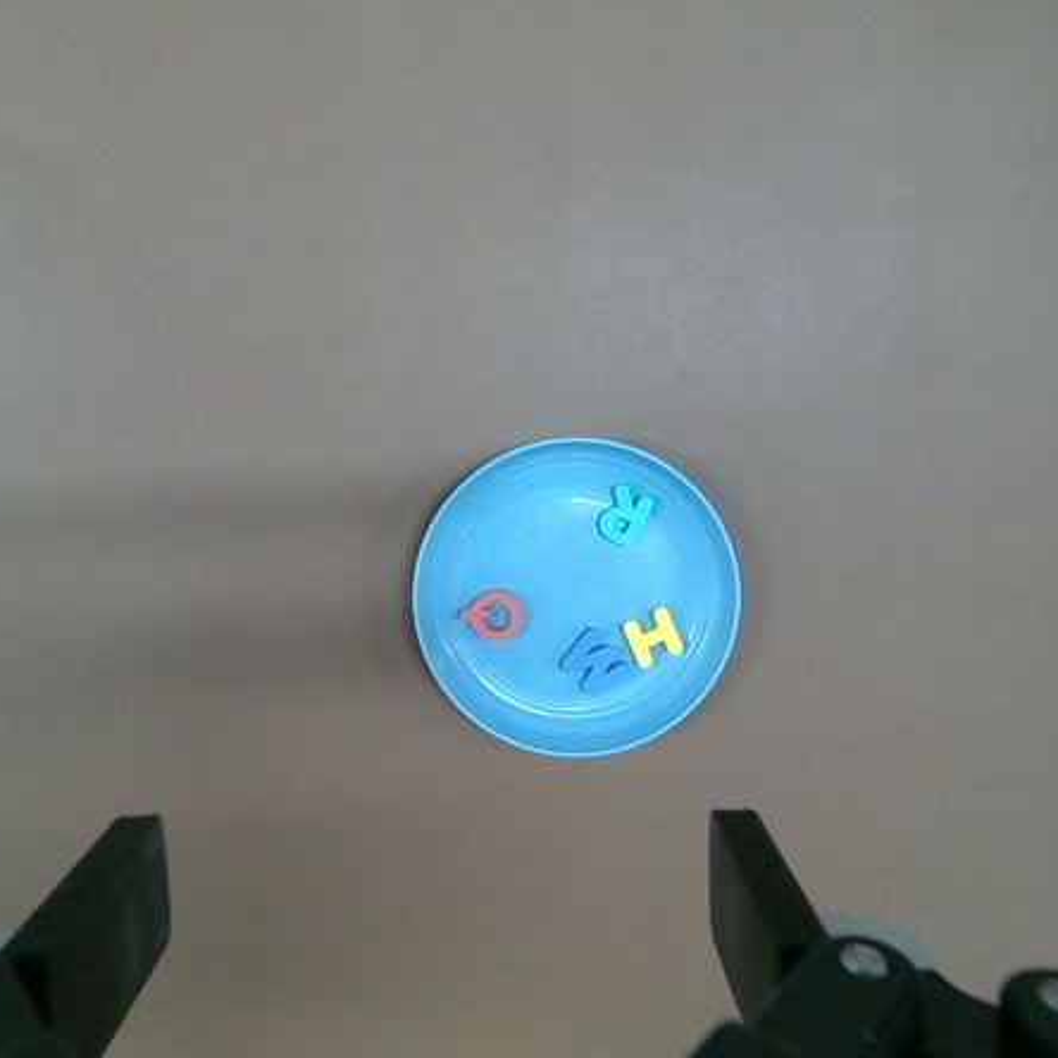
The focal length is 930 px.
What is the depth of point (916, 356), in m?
0.556
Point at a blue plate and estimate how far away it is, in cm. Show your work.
Pixel: (577, 570)
Opposite edges: (413, 598), (739, 598)
Apparent size = 739 - 413 = 326 px
Real size: about 19.7 cm
Depth = focal length * real size / apparent size = 930 * 19.7 / 326 = 56.2 cm
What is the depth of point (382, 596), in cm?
58.4
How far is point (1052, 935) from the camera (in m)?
0.596
